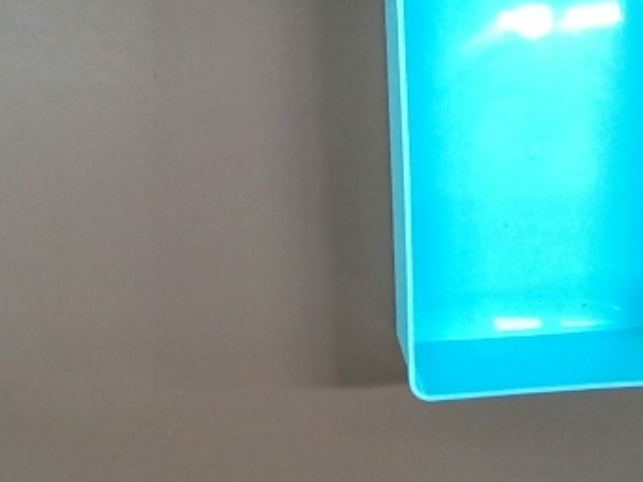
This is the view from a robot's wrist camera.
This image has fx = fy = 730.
Seen from the camera, point (96, 434) lies at a depth of 59.7 cm.
Seen from the camera, point (28, 327) lies at a depth of 57.8 cm.
Seen from the camera, point (329, 19) lies at a depth of 56.0 cm.
Seen from the camera, point (150, 443) lies at a depth of 60.2 cm.
Seen from the camera, point (221, 163) lies at a depth of 57.0 cm.
Seen from the camera, point (593, 176) lies at a depth of 59.9 cm.
